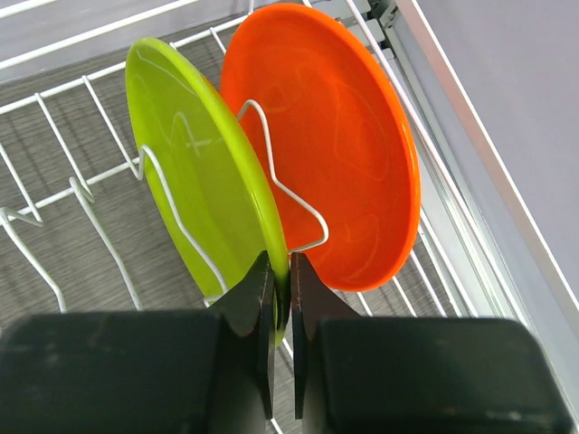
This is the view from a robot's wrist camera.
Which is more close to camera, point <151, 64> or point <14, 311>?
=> Point <151, 64>
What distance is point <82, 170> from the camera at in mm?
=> 235 mm
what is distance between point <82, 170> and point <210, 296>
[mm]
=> 121 mm
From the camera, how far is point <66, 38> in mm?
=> 209 mm
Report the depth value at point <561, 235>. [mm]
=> 293 mm
